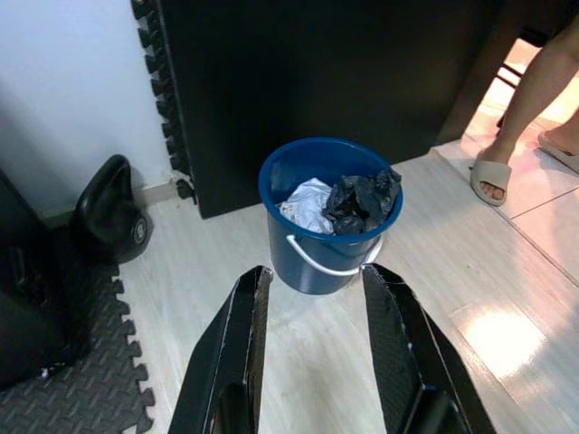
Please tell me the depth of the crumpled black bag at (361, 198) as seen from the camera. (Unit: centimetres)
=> Approximately 80.2 cm.
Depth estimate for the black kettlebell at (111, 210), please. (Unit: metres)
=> Approximately 0.829 m.
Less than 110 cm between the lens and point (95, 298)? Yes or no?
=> Yes.
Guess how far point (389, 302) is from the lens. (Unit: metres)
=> Approximately 0.089 m.
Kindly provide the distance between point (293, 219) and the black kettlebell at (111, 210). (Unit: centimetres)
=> Approximately 41.2 cm.
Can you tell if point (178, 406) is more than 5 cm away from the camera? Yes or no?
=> Yes.
